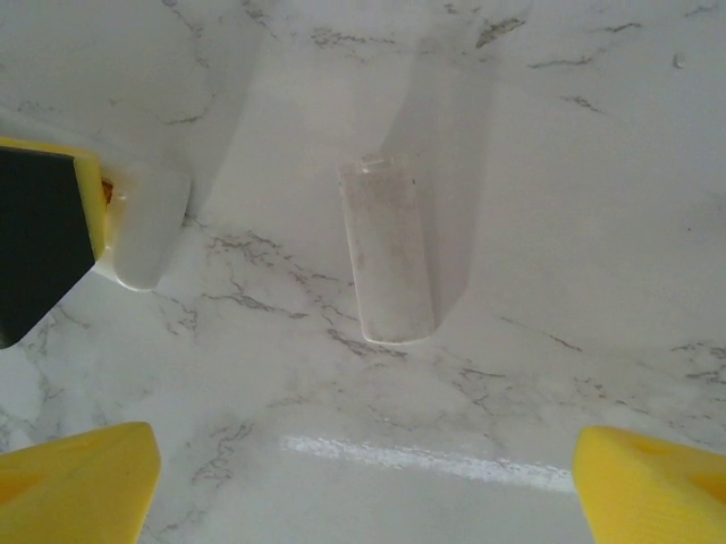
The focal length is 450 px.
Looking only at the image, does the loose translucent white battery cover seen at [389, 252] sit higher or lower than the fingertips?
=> Higher
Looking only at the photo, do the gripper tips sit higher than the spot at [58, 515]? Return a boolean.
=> True
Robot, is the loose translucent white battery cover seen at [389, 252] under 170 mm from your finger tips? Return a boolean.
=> True
